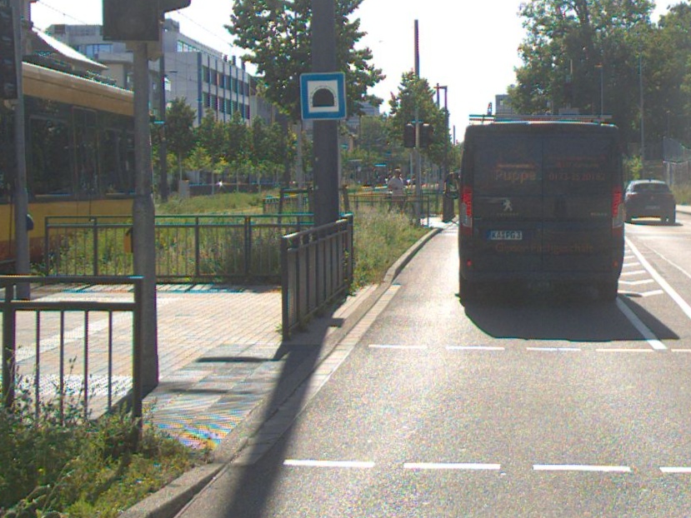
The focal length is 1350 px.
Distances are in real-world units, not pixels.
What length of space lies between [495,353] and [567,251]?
3.81 m

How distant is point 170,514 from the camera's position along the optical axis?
6043mm

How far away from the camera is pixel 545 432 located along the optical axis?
8328 mm

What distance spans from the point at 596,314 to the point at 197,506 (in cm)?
966

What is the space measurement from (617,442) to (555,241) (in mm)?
7741

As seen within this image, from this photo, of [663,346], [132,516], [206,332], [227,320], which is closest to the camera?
[132,516]

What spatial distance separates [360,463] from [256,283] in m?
12.1

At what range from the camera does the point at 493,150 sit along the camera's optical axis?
1569 cm

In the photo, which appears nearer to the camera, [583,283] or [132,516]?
[132,516]

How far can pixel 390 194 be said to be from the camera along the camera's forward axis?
4619 centimetres

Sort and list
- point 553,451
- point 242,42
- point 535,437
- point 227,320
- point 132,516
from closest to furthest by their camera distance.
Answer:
point 132,516
point 553,451
point 535,437
point 227,320
point 242,42

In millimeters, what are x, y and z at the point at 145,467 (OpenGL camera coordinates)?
(-1017, -1018, -7208)

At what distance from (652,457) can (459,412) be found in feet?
5.72

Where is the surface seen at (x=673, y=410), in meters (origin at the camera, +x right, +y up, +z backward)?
(2.23, -1.00, -9.03)

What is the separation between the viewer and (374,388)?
10.1 metres

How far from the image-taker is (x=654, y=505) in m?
6.38

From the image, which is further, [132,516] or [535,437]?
[535,437]

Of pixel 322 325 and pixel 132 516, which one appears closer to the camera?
pixel 132 516

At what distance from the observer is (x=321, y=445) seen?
26.3 ft

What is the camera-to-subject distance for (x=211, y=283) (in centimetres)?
1998

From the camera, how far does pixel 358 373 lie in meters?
10.9

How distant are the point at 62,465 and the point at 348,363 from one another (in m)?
5.18

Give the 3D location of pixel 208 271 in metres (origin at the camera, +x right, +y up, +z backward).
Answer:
(-2.00, -0.17, -20.45)
